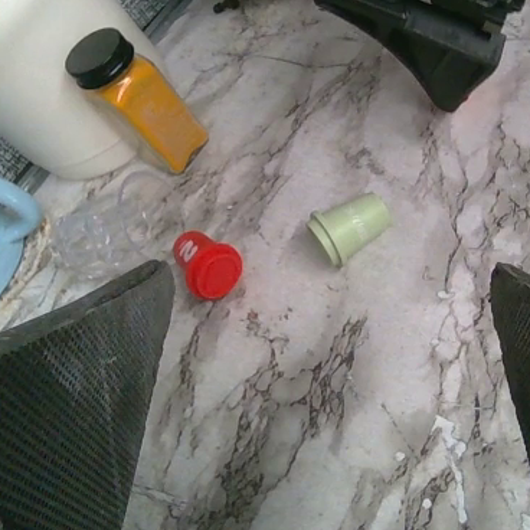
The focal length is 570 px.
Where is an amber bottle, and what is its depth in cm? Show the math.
Pixel: (138, 98)
Opposite edges: (80, 40), (196, 152)
Span in pixels = sqrt((196 - 80)**2 + (152 - 40)**2) = 161 px
Actual span ~ 10.9 cm
Depth = focal length * actual span / span in pixels = 570 * 10.9 / 161 = 38.6 cm
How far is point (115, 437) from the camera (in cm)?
11.4
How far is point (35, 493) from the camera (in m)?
0.085
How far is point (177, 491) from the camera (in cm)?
29.7
